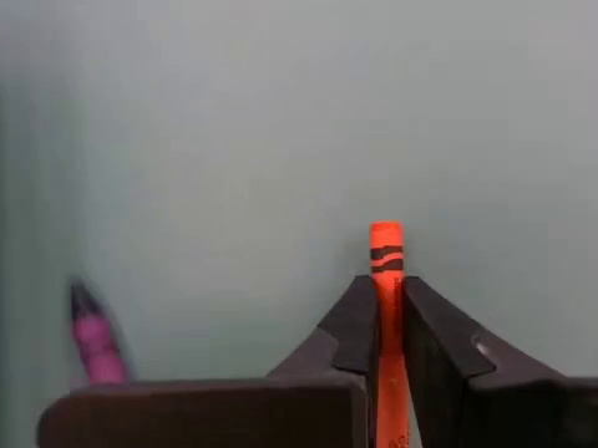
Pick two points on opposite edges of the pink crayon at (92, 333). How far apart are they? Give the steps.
True span ≈ 1.0 cm
Opposite edges: (75, 339), (111, 327)
Span in the image = √((111 − 75)² + (339 − 327)²) = 38 px
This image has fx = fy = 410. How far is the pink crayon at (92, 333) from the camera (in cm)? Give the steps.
Depth = focal length × true span ÷ span in the image = 410 × 1.0 ÷ 38 = 10.8 cm
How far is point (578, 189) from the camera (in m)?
0.13
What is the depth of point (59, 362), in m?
0.12
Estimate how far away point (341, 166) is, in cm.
12.7
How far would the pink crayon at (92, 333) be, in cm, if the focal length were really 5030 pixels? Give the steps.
Depth = focal length × true span ÷ span in the image = 5030 × 1.0 ÷ 38 = 132.4 cm
